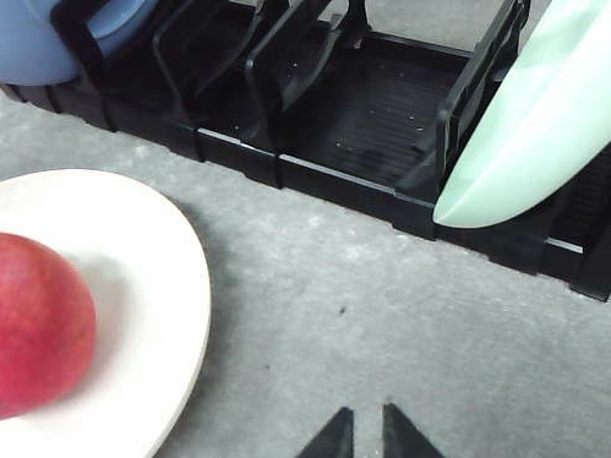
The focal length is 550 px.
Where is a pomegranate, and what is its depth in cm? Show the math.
Pixel: (20, 323)
Opposite edges: (30, 239), (30, 410)
Size in the image = 410 - 239 = 171 px
Physical size ≈ 7.2 cm
Depth = focal length × physical size / size in the image = 550 × 7.2 / 171 = 23.2 cm
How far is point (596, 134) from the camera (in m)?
0.146
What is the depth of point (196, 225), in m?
0.303
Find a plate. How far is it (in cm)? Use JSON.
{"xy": [149, 282], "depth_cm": 28.3}
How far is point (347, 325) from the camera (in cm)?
25.9
